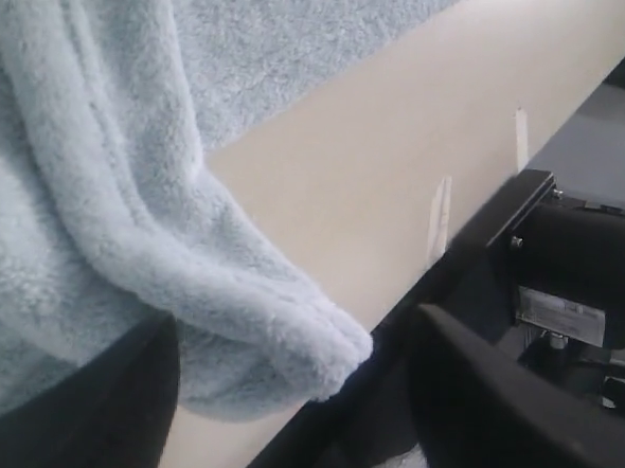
(1) Which is it for the towel @ x=83, y=212 to reach the printed label @ x=560, y=313: farther from the camera, or closer to it?
Solution: farther
(2) Which is it in the photo: is the printed label @ x=560, y=313 to the left or to the right of the towel @ x=83, y=212?
Solution: right
(3) Hey, can you tell me whether the gripper is to the left of the black equipment box @ x=581, y=259?
Solution: yes
(4) To be placed on the printed label @ x=560, y=313, does the towel @ x=83, y=212 have to go down or up in the frame?
Solution: down
(5) Does moving the black equipment box @ x=581, y=259 to where the towel @ x=83, y=212 is mean moving it farther from the camera or closer to the camera?
Solution: closer
